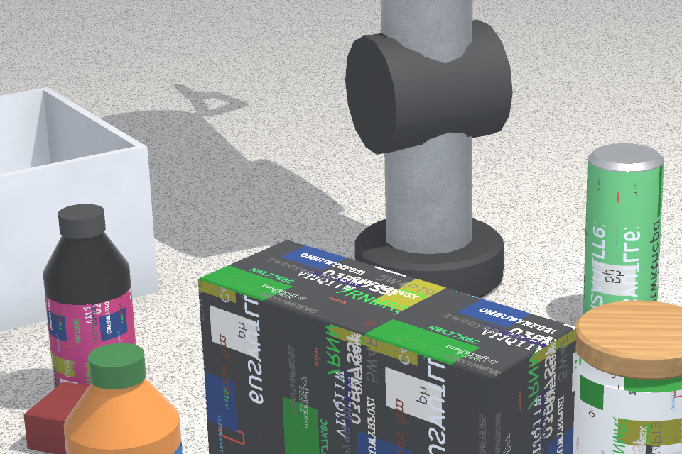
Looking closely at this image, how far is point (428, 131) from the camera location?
1195 millimetres

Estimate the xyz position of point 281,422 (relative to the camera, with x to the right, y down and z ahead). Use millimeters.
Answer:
(-27, 89, 741)

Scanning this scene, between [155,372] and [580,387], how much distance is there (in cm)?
35.3

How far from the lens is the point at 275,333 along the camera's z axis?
72.6cm

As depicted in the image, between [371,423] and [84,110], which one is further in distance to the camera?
[84,110]

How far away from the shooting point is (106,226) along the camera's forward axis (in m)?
1.23

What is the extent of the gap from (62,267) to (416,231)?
11.77 inches

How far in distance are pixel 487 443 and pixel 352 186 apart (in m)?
0.84

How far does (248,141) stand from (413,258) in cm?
42.9

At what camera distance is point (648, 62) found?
6.074 feet

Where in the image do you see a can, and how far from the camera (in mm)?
(622, 224), 1135 mm

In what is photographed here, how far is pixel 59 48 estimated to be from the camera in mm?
1979

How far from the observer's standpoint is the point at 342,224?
1.40 meters

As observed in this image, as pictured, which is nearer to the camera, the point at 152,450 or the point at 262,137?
the point at 152,450

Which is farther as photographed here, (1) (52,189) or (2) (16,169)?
(2) (16,169)

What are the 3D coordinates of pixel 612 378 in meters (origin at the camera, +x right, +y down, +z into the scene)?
(0.148, 0.083, 0.890)

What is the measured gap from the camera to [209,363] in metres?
0.76

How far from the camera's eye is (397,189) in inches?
48.53
